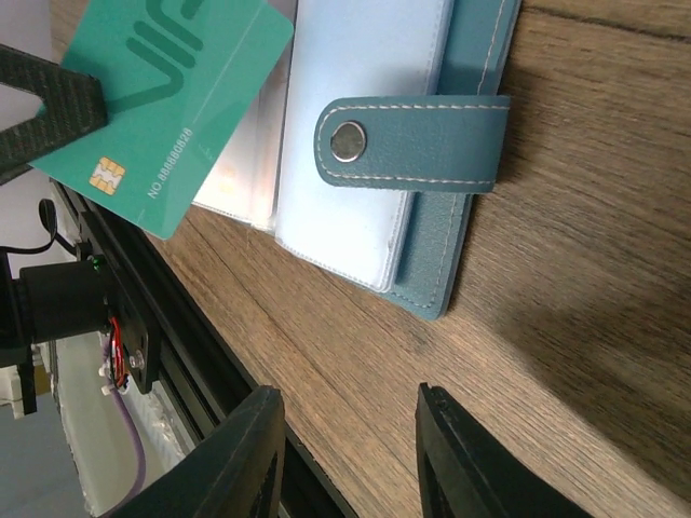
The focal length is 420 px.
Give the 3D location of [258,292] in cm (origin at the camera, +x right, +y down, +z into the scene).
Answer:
(-4.0, 1.6, 20.0)

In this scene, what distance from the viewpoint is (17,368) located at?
3.585 feet

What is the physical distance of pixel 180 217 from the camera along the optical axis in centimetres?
14.6

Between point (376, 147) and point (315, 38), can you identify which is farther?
point (315, 38)

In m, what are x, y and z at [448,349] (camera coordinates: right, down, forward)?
(0.031, 0.027, 0.124)

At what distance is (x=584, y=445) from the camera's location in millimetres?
99

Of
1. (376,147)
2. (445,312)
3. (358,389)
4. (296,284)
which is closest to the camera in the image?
(376,147)

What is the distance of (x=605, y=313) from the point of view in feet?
0.30

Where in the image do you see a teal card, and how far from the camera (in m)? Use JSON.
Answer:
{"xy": [173, 108], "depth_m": 0.134}

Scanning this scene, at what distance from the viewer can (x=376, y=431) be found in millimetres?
152

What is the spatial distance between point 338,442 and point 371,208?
101 millimetres

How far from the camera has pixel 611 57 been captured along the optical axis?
85mm

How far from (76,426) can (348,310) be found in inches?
27.11

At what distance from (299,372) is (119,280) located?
224mm

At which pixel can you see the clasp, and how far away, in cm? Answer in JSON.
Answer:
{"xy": [410, 142], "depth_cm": 9.6}

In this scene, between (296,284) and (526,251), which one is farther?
(296,284)

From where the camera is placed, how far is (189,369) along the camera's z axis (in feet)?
0.90

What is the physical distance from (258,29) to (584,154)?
3.90 inches

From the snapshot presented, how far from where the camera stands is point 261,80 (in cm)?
13.4
